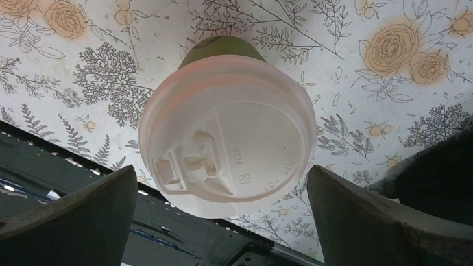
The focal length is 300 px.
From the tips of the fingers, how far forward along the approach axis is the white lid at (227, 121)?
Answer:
Approx. 6 mm.
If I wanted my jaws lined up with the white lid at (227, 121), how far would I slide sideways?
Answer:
Should be 3 mm right.
